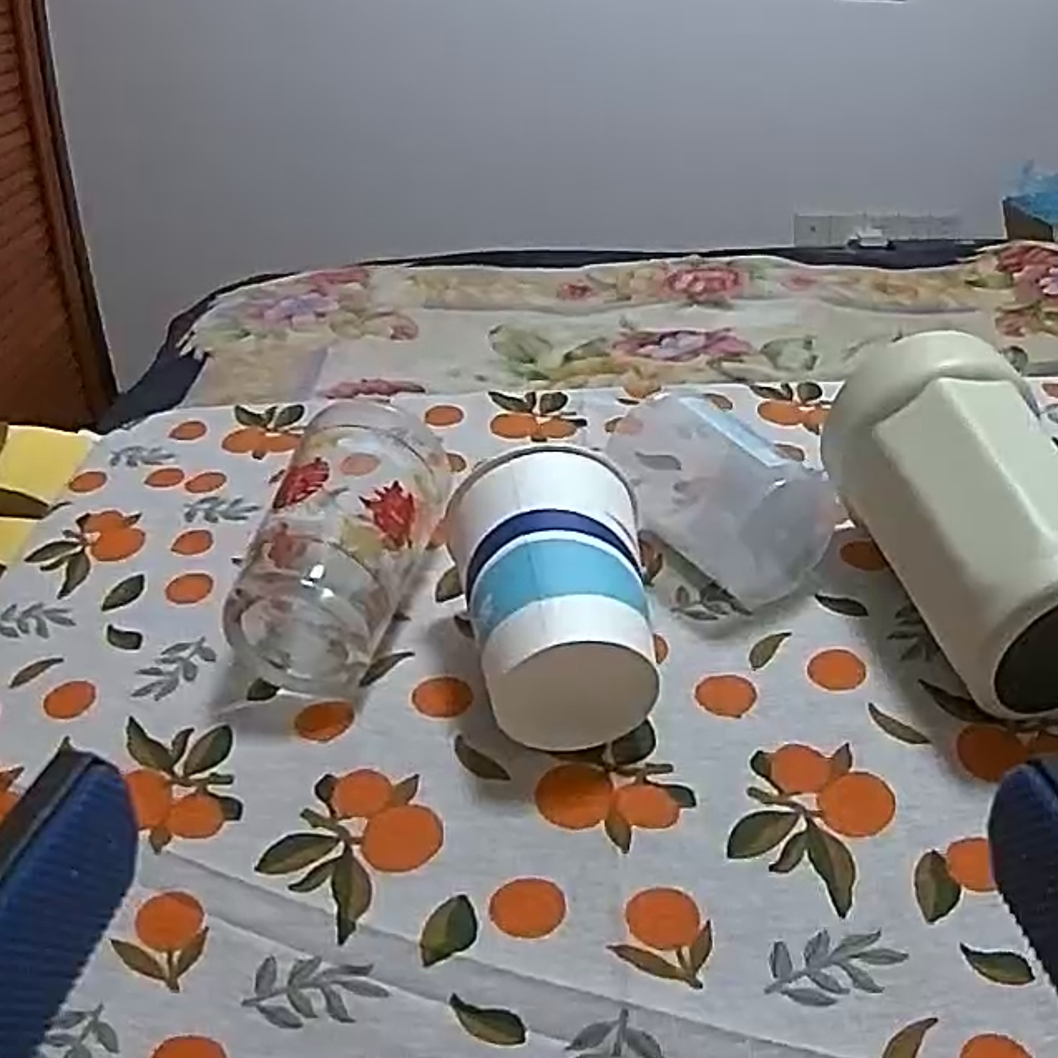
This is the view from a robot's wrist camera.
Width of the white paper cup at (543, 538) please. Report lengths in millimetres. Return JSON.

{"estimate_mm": 55}

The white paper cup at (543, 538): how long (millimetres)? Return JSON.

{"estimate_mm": 102}

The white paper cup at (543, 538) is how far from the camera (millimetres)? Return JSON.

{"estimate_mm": 323}

